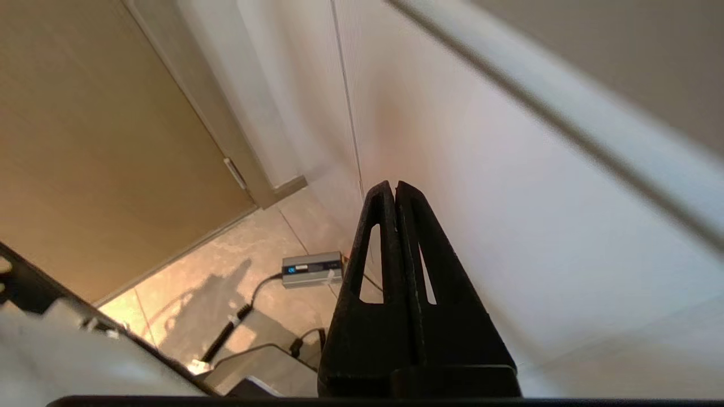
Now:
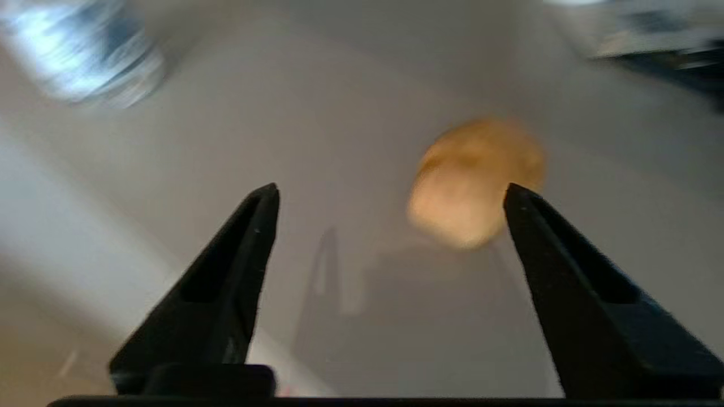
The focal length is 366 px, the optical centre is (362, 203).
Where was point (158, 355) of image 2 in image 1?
on the gripper
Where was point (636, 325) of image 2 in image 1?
on the gripper
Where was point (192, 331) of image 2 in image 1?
on the gripper
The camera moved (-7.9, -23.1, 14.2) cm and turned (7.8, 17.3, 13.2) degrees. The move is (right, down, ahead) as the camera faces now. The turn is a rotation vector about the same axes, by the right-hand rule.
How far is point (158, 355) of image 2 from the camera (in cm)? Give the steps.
Same point in image 1: it moves with the camera, so can't triangulate
Estimated depth: about 6.3 cm
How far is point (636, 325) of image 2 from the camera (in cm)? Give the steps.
Same point in image 1: it moves with the camera, so can't triangulate
Estimated depth: about 7.2 cm
